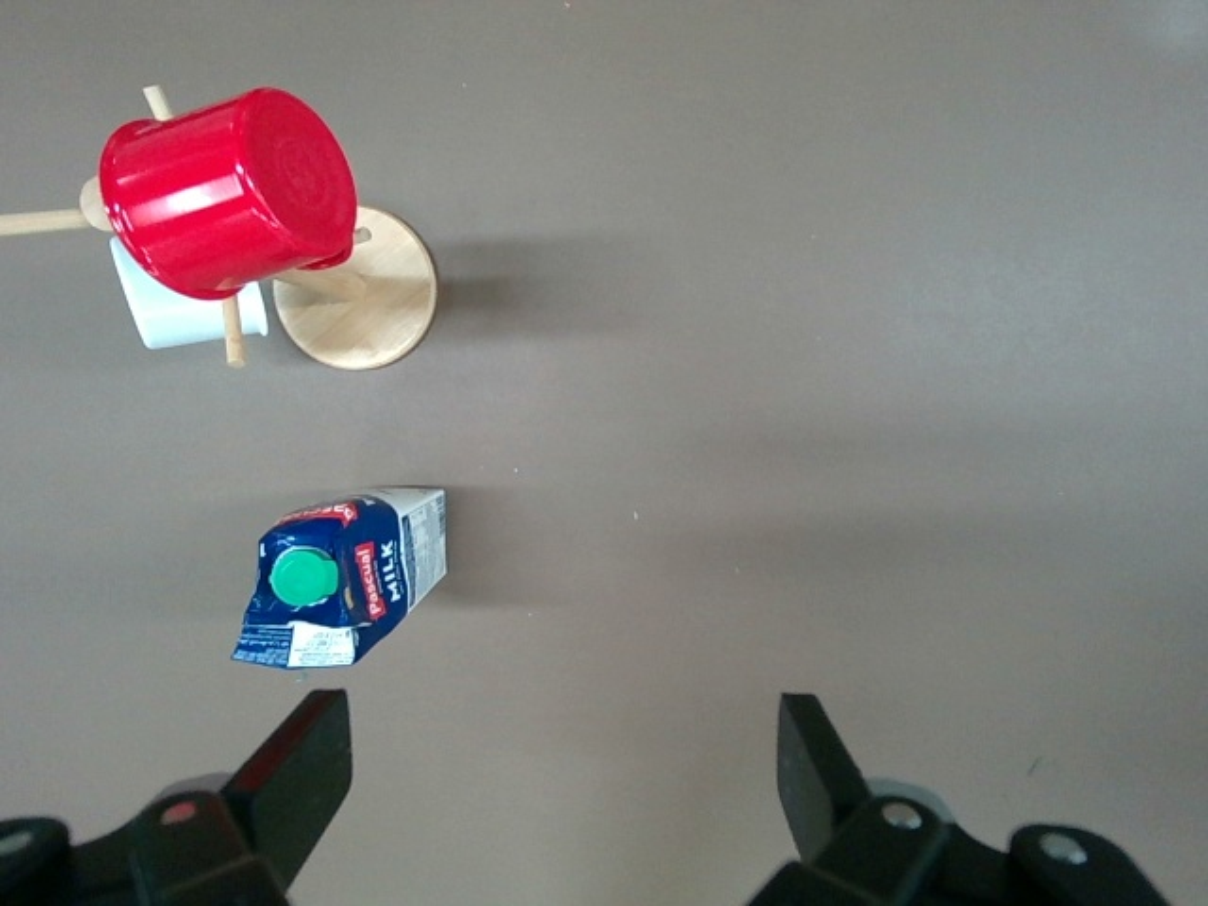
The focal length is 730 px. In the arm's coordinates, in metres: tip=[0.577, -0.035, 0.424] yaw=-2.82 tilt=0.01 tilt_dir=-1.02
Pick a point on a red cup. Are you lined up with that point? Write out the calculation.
Red cup: pixel (233, 193)
Where the gripper would land: (600, 498)
Gap right in the picture ≈ -0.128 m
Gap up in the picture ≈ 0.157 m
Picture right, in the arm's axes = (cos(yaw), sin(yaw)) = (cos(-2.82), sin(-2.82)) = (-0.949, -0.316)
Picture up, in the arm's axes = (-sin(yaw), cos(yaw)) = (0.316, -0.949)
Move = gap right * picture right + gap up * picture up = -0.128 * (-0.949, -0.316) + 0.157 * (0.316, -0.949) = (0.171, -0.109) m
Target = tip + move = (0.577, -0.035) + (0.171, -0.109) = (0.748, -0.144) m
Distance to move = sqrt(0.171^2 + (-0.109)^2) = 0.203 m
Lined up (within 0.02 m)? 0.203 >= 0.02, so no
